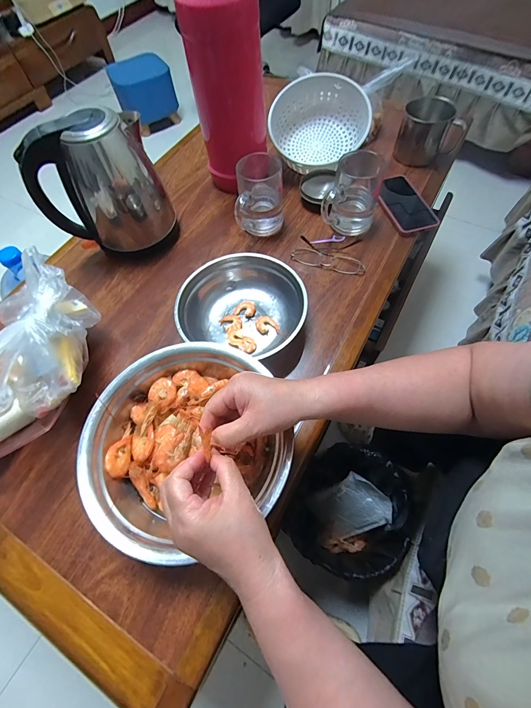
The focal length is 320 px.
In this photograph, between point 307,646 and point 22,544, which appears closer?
point 307,646

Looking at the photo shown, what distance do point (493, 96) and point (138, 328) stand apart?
159.3 centimetres

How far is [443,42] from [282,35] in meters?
1.252

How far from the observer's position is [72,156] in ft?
1.594

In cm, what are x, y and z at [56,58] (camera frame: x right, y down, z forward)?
(-117.1, -166.0, 178.7)

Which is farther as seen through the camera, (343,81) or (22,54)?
(22,54)

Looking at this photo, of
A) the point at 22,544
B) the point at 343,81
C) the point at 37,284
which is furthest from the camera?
the point at 343,81

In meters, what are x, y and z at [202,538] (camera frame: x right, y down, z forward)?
(-0.051, 0.150, 0.259)

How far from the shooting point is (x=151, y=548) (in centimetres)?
33.7

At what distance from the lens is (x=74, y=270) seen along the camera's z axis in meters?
0.622

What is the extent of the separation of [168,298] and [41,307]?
0.636 feet

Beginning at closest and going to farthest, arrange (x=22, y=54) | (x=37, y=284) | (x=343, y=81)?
(x=37, y=284) → (x=343, y=81) → (x=22, y=54)

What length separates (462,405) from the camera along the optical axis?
347mm

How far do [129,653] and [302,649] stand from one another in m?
0.233

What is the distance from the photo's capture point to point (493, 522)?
250mm

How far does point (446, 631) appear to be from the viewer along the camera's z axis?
250 mm

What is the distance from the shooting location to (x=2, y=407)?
0.333 m

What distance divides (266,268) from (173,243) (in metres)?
0.227

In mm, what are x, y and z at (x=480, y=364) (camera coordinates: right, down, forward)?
(226, 11, 334)

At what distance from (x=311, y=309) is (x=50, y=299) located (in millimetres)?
390

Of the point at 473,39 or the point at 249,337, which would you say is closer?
the point at 249,337

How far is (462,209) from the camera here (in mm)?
1252

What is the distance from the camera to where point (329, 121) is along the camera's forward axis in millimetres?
717
